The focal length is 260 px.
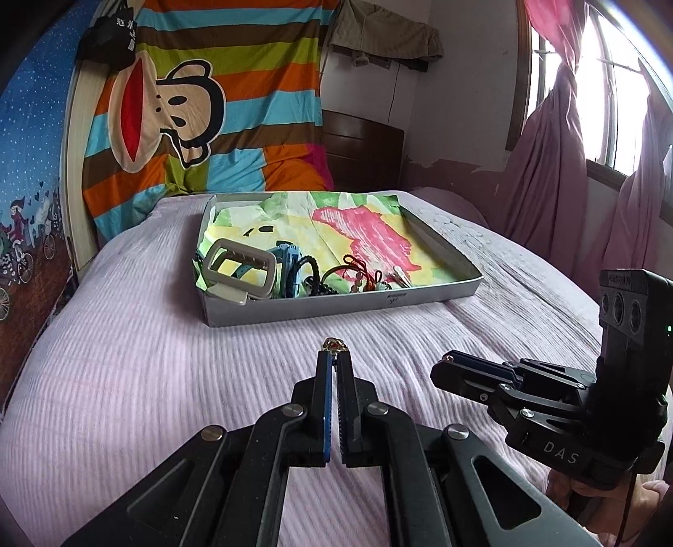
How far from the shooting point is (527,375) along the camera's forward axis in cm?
13.9

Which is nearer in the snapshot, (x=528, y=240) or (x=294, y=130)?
(x=528, y=240)

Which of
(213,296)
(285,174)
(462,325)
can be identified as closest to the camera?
(213,296)

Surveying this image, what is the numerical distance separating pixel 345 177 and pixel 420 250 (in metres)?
1.368

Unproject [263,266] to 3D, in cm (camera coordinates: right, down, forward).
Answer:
(-5.7, -2.3, 20.8)

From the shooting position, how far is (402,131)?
5.079ft

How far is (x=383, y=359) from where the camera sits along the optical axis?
20.5 centimetres

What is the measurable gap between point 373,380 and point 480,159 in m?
1.400

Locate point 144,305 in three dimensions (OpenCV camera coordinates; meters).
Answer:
(-0.157, 0.010, 0.175)

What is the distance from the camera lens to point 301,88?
1.134 meters

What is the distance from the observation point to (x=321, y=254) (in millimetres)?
332

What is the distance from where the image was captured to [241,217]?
1.193 feet

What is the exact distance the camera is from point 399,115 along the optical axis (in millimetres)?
1488

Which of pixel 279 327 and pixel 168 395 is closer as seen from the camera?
pixel 168 395

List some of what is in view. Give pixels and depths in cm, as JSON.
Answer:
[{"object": "grey tray", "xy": [337, 305], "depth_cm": 23.6}, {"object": "pink bedspread", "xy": [147, 379], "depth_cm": 12.6}, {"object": "red stone", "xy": [333, 345], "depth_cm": 12.4}]

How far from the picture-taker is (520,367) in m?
0.143

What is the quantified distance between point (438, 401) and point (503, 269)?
0.319 metres

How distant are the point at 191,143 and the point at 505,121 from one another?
5.178ft
